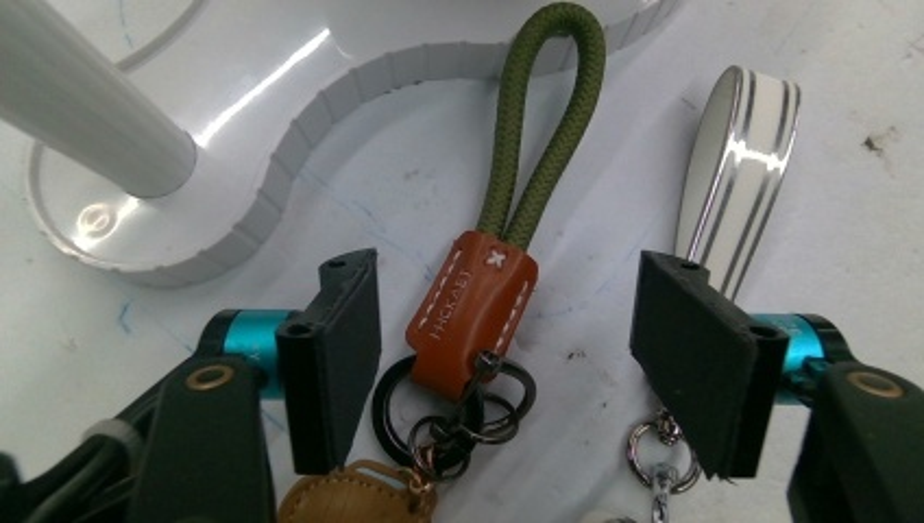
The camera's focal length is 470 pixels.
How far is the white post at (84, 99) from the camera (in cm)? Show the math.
True size ~ 1.9 cm
Edge pixels: (45, 142), (113, 69)
Apparent size = sqrt((113 - 45)**2 + (142 - 69)**2) = 100 px
Distance = focal length * true size / apparent size = 470 * 1.9 / 100 = 8.9 cm
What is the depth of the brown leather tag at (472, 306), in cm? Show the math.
True size ~ 3.8 cm
Edge pixels: (431, 389), (504, 243)
Apparent size = sqrt((504 - 431)**2 + (389 - 243)**2) = 163 px
Distance = focal length * true size / apparent size = 470 * 3.8 / 163 = 11.0 cm
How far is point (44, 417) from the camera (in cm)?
11.3
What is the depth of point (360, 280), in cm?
8.5
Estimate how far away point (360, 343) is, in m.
0.084
